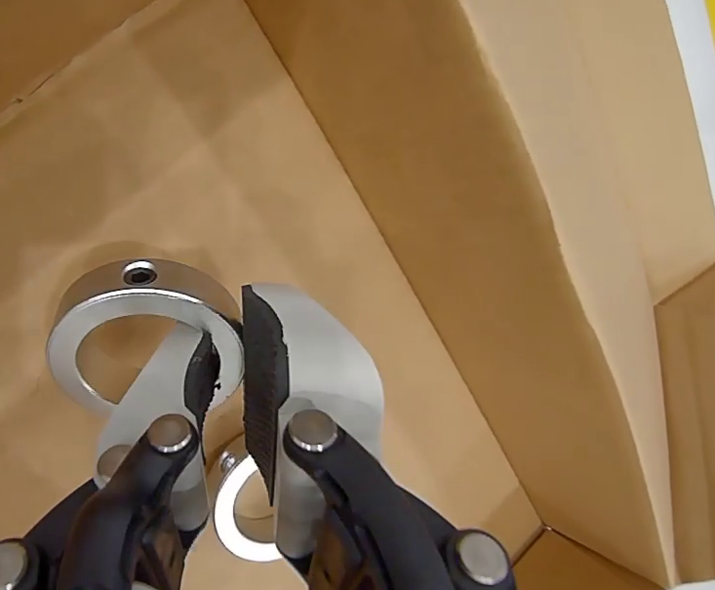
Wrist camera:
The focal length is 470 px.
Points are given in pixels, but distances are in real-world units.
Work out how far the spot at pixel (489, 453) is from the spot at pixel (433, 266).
11.5cm or so.

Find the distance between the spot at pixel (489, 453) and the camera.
It's about 24.2cm away.

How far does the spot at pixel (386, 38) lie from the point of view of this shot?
Depth: 12.2cm.

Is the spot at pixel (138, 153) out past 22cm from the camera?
no

